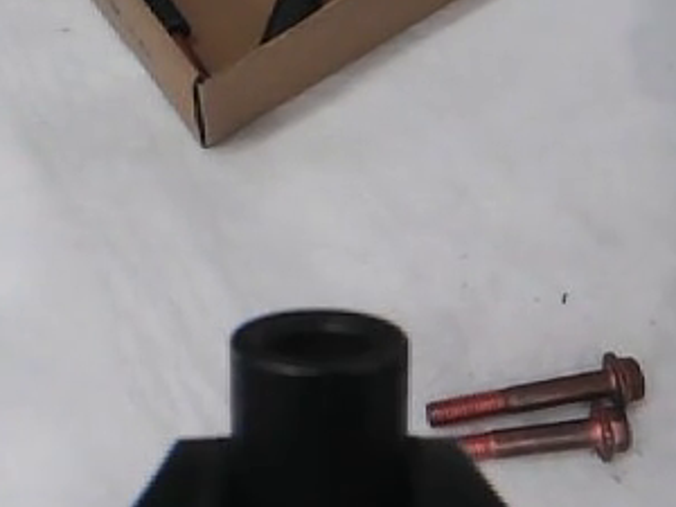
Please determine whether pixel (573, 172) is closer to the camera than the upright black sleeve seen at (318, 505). no
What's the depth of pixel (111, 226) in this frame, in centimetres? ~39.8 centimetres
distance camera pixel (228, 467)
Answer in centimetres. ~10.9 centimetres
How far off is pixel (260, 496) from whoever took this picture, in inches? ~4.2 inches
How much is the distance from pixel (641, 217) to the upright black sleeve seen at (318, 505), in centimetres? ~32.4 centimetres
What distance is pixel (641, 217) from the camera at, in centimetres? ~40.7 centimetres
